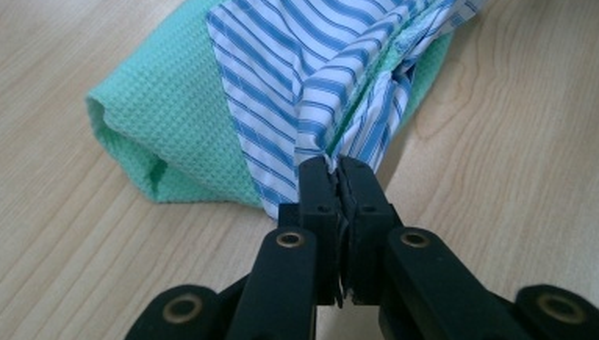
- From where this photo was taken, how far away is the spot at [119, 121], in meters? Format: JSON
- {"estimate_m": 0.118}
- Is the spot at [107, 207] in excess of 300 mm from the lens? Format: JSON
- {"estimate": false}
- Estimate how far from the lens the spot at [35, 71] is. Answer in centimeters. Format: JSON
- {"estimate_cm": 18.8}
